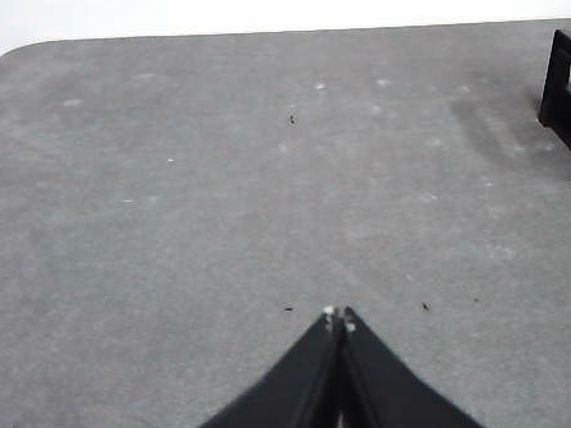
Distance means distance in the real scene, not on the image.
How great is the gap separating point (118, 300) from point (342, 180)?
0.573 ft

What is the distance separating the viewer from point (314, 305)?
1.012ft

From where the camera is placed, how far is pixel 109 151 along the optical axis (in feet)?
1.556

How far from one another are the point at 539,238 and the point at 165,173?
0.266m

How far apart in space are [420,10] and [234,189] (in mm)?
442

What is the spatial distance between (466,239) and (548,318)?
0.075 meters

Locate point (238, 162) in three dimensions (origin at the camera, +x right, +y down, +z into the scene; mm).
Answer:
(-36, -39, 447)

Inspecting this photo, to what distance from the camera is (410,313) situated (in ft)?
0.977

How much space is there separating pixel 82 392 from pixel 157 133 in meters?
0.269

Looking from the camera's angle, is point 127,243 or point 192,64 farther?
point 192,64

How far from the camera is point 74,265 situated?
353mm

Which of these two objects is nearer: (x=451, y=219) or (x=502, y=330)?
(x=502, y=330)

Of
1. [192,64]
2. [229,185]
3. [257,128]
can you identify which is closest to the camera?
[229,185]

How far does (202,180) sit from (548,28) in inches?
19.70

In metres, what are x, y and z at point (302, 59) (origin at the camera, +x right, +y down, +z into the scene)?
(0.018, -0.170, 0.639)

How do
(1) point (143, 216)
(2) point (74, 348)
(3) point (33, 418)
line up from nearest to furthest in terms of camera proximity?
(3) point (33, 418) < (2) point (74, 348) < (1) point (143, 216)

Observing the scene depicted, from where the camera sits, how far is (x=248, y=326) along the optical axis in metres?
0.300

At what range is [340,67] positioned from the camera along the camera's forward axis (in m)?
0.612

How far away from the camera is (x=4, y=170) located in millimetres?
457

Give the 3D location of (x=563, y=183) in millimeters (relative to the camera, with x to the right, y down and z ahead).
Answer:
(195, -22, 392)

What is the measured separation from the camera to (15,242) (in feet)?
1.235

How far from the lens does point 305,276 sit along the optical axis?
12.96 inches

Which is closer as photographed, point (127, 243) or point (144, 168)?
point (127, 243)
